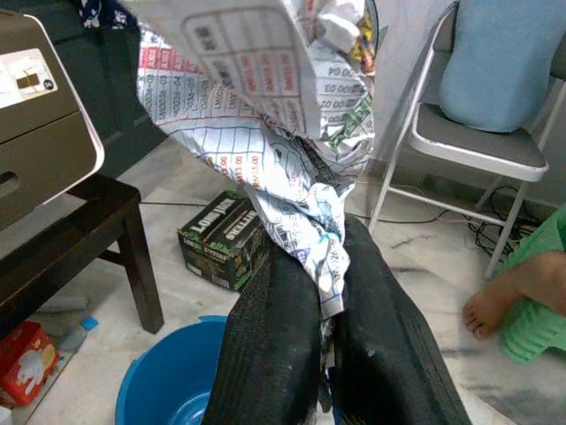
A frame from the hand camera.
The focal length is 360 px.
* **the crumpled wrapper at (265,114) camera range:** 7 centimetres.
* **straight-line distance the surface at (526,320) to the crumpled wrapper at (265,114):** 106 centimetres.
* **distance the surface at (313,137) to the surface at (485,235):** 141 centimetres.
